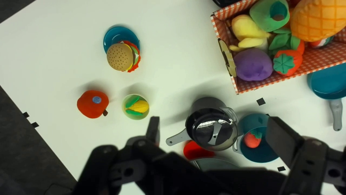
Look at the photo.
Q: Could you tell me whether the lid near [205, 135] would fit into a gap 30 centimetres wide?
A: yes
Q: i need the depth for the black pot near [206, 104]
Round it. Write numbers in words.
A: forty-nine centimetres
